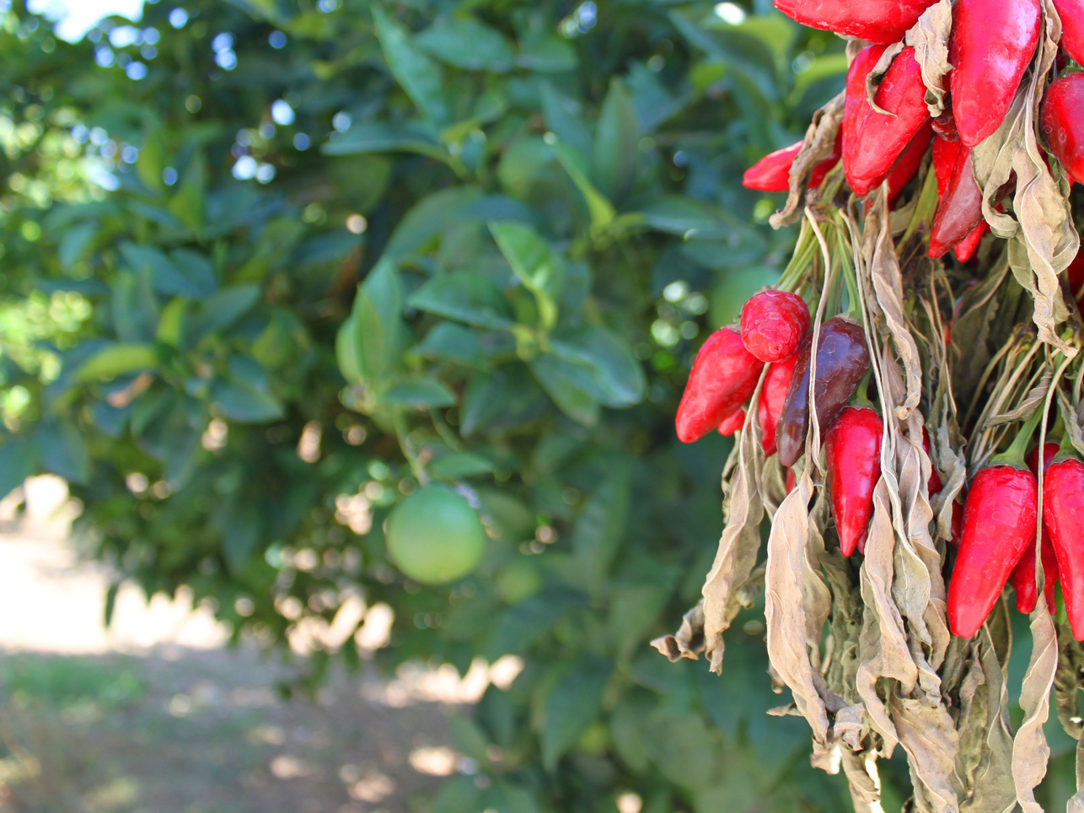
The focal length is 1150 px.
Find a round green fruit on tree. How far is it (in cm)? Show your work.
Location: (435, 536)
Opposite edges: (402, 502), (470, 572)
Apparent span = sqrt((470 - 402)^2 + (572 - 502)^2) = 98 px
Actual span ≈ 5.3 cm
Distance = focal length * actual span / apparent span = 1150 * 5.3 / 98 = 62.2 cm
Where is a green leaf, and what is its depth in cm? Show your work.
Location: (389, 140)
Opposite edges: (325, 142), (448, 149)
Apparent span = sqrt((448 - 325)^2 + (149 - 142)^2) = 123 px
Actual span ≈ 7.3 cm
Distance = focal length * actual span / apparent span = 1150 * 7.3 / 123 = 68.3 cm
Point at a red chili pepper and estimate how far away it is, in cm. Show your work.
Location: (992, 536)
Opposite edges: (962, 637), (1030, 418)
Apparent span = sqrt((1030 - 962)^2 + (637 - 418)^2) = 229 px
Actual span ≈ 6.2 cm
Distance = focal length * actual span / apparent span = 1150 * 6.2 / 229 = 31.1 cm
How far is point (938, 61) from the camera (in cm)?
29.7
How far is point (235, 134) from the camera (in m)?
0.886
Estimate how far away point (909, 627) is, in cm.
31.4
